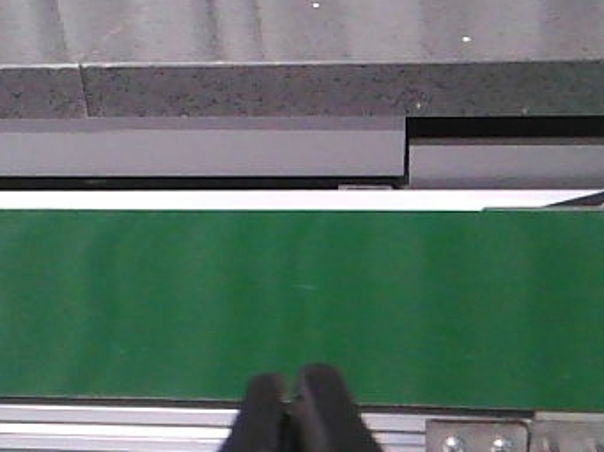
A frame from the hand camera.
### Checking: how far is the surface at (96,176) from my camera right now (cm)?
63.9 cm

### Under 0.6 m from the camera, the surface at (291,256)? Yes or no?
Yes

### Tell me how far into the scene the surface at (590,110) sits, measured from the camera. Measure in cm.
57.4 cm

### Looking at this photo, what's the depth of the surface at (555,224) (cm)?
41.5 cm

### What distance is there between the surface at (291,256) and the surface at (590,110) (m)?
0.277 m

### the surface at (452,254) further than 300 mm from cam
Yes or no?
Yes

